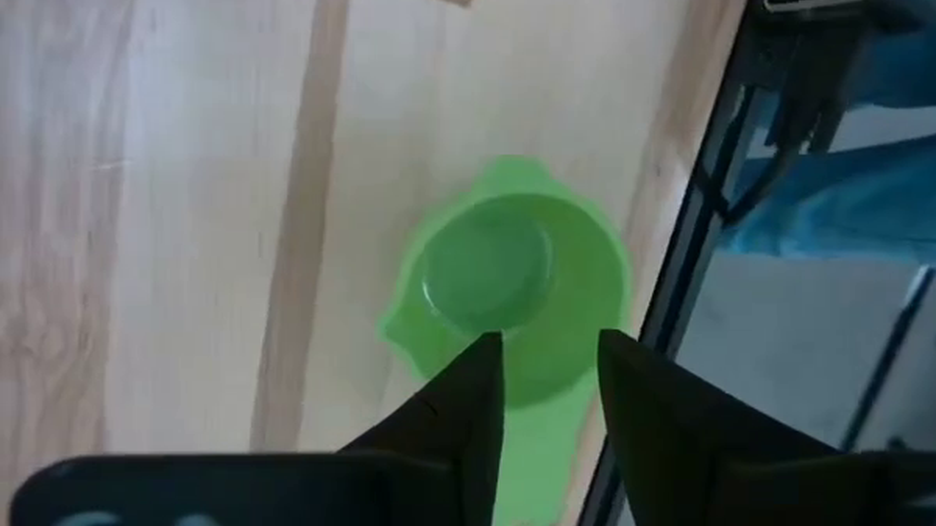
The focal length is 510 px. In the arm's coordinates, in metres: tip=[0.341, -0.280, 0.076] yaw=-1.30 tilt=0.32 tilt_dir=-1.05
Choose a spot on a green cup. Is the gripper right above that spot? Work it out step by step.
Green cup: at (507, 284)
Where the gripper would land: (467, 265)
Gap right in the picture ≈ 0.015 m
Gap up in the picture ≈ -0.008 m
Picture right, in the arm's axes = (cos(yaw), sin(yaw)) = (cos(-1.30), sin(-1.30)) = (0.267, -0.964)
Picture up, in the arm's axes = (-sin(yaw), cos(yaw)) = (0.964, 0.267)
Move = gap right × picture right + gap up × picture up = 0.015 × (0.267, -0.964) + (-0.008) × (0.964, 0.267) = (-0.004, -0.017) m
Target = tip + move = (0.341, -0.280) + (-0.004, -0.017) = (0.337, -0.297) m
Length of the move = √((-0.004)² + (-0.017)²) = 0.017 m
Lined up (within 0.02 m)? 0.017 < 0.02, so yes
